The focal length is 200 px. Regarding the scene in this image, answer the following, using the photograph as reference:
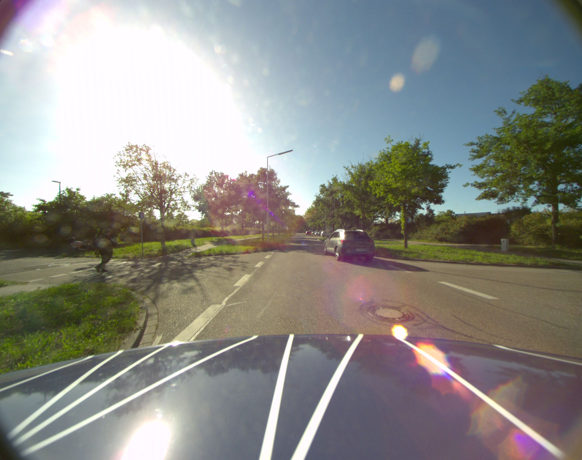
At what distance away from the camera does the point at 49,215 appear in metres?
20.4

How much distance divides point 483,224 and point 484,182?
17.2 ft

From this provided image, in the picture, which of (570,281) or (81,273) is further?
(81,273)

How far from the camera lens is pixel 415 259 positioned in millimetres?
11029

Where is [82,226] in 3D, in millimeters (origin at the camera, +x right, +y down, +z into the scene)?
(-21934, -622, 21437)

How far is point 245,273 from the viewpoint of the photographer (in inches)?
324

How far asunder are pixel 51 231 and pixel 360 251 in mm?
31199

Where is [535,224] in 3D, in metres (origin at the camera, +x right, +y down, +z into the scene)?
(17.82, -0.60, 14.99)

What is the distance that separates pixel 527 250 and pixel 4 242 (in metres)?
50.7

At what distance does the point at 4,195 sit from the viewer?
20.8m

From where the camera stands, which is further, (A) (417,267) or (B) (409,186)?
(B) (409,186)

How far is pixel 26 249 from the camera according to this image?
805 inches

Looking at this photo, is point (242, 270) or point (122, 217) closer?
point (242, 270)

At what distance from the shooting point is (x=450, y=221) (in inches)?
862

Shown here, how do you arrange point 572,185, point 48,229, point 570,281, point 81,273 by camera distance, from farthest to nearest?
point 48,229
point 572,185
point 81,273
point 570,281

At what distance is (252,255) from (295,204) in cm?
2613

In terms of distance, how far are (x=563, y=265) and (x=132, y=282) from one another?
1769 centimetres

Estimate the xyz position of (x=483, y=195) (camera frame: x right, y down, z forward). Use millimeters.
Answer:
(12881, -2493, 13748)

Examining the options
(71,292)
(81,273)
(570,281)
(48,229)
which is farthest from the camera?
(48,229)

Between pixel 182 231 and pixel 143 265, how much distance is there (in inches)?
1000

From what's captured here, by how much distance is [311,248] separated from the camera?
59.6ft

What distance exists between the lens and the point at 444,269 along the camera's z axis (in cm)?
879

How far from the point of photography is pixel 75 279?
7.96m
